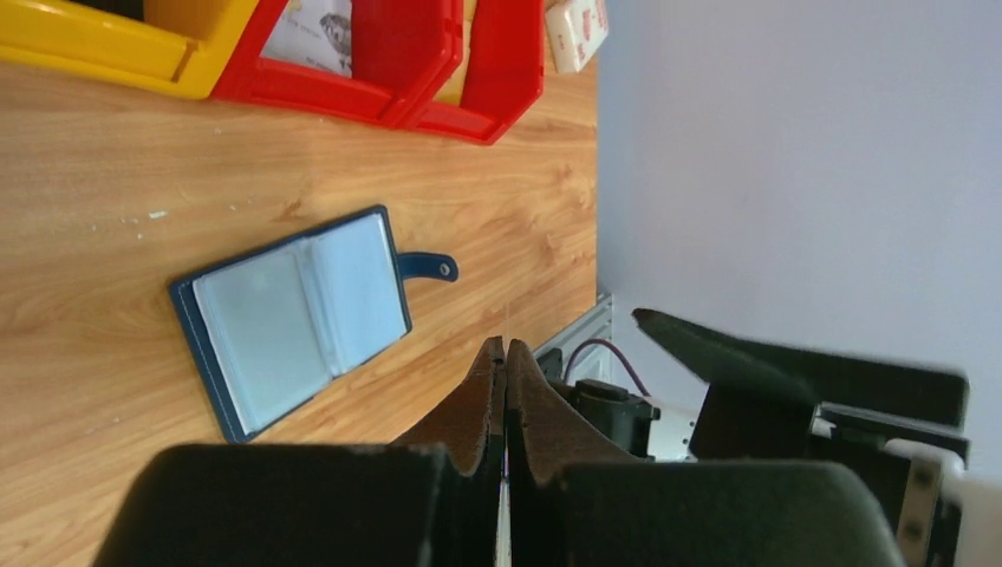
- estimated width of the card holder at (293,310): 99 mm
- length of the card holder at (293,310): 183 mm
